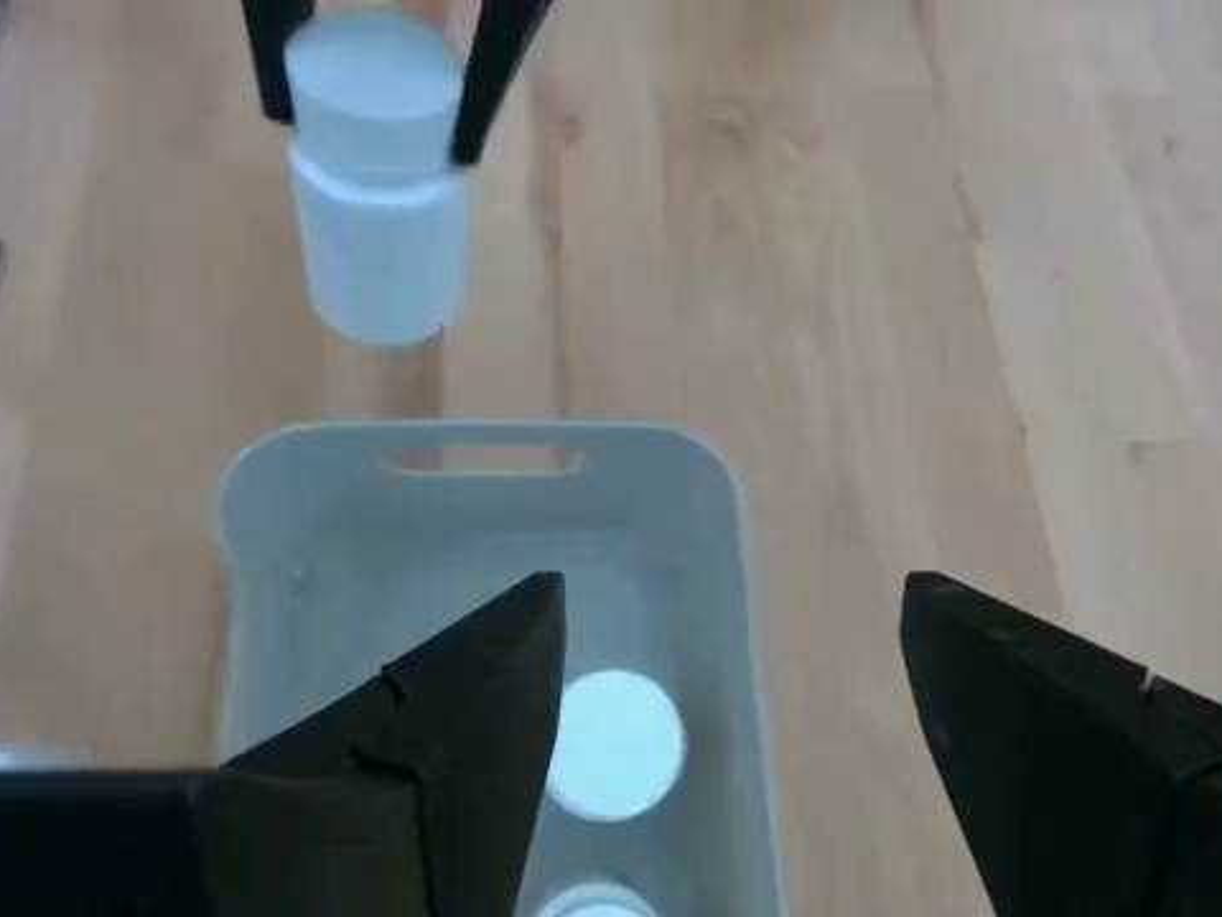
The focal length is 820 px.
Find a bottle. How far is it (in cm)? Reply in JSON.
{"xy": [378, 72], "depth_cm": 16.5}
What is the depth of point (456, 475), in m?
0.247
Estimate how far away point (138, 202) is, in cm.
31.8
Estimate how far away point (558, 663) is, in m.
0.097
